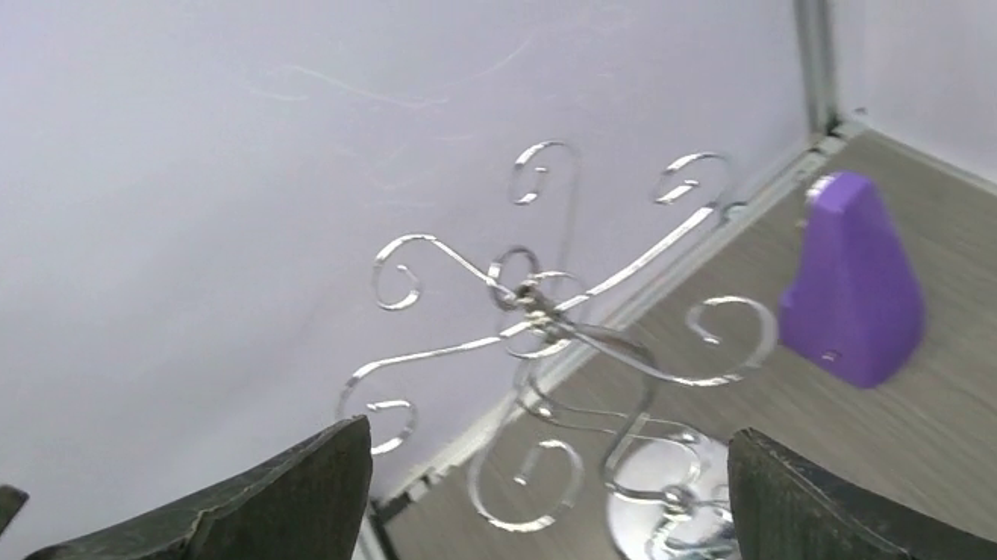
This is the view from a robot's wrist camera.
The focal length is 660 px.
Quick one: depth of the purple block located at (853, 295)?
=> Approximately 522 mm
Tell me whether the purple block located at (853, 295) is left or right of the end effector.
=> Right
